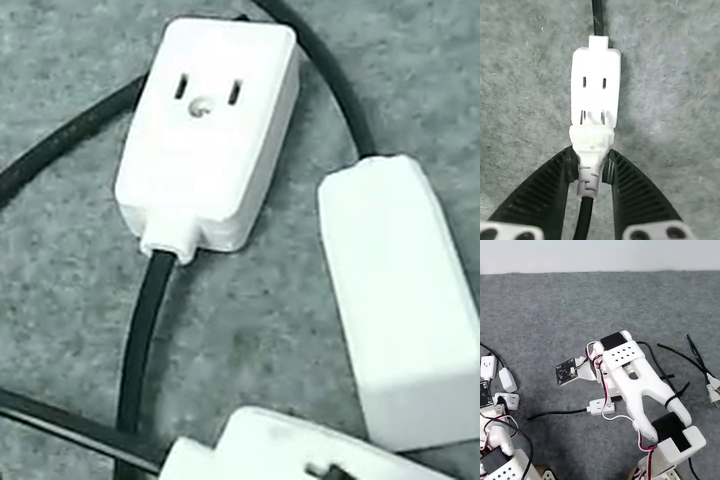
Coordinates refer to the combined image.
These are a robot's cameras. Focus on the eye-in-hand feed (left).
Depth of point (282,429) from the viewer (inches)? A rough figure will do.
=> 6
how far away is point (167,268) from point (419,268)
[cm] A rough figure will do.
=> 5
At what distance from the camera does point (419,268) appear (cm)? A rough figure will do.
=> 17
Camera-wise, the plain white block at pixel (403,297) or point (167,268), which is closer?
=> plain white block at pixel (403,297)
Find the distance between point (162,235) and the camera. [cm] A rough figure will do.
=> 19
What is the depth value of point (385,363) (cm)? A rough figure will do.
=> 16
